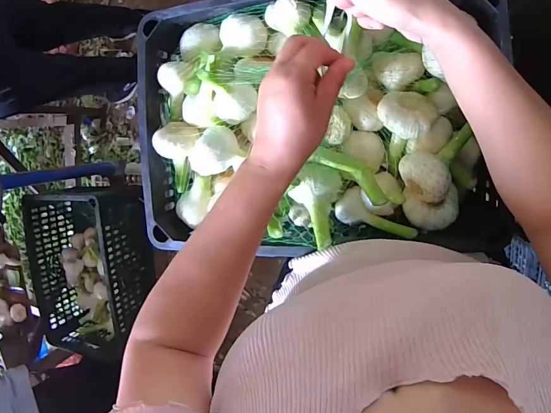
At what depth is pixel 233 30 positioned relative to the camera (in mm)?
427

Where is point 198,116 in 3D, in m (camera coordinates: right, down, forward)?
(-0.091, -0.103, 0.441)

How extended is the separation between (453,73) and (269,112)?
0.146 meters

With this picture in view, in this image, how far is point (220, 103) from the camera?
0.426 meters

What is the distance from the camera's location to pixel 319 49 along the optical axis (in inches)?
11.88

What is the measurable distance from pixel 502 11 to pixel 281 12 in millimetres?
243

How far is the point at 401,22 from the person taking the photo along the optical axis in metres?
0.240

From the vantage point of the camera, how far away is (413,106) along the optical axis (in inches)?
14.41

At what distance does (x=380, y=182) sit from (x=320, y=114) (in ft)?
0.514

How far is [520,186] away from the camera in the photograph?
0.255 m

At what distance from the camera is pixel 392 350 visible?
207 millimetres

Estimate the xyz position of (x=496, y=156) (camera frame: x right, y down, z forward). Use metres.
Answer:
(0.169, -0.037, 0.265)

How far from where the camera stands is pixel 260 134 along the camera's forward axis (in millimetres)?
318

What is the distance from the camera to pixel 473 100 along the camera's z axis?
0.835ft

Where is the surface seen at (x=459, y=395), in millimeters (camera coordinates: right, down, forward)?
(93, 101, 170)

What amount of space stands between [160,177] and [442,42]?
371 mm
